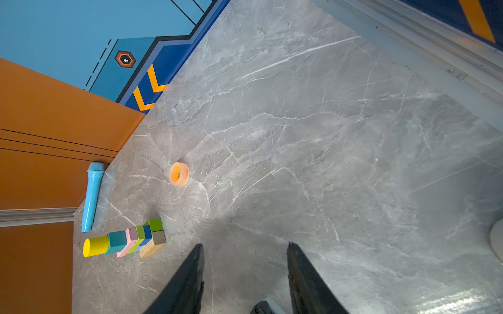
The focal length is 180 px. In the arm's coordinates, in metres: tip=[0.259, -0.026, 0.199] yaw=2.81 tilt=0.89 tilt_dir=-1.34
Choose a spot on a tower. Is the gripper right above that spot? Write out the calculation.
Tower: at (127, 241)
Going straight down, the gripper lands at: (318, 219)
Error right in the picture ≈ -0.365 m
Error up in the picture ≈ -0.049 m
Picture right, in the arm's axes = (cos(yaw), sin(yaw)) = (cos(2.81), sin(2.81)) = (-0.946, 0.326)
Picture up, in the arm's axes = (-sin(yaw), cos(yaw)) = (-0.326, -0.946)
Move = error right × picture right + error up × picture up = -0.365 × (-0.946, 0.326) + (-0.049) × (-0.326, -0.946) = (0.361, -0.073) m
Target = tip + move = (0.259, -0.026) + (0.361, -0.073) = (0.620, -0.099) m
Distance to move = √(0.361² + (-0.073)²) = 0.368 m
Lined up (within 0.02 m)? 0.368 ≥ 0.02, so no
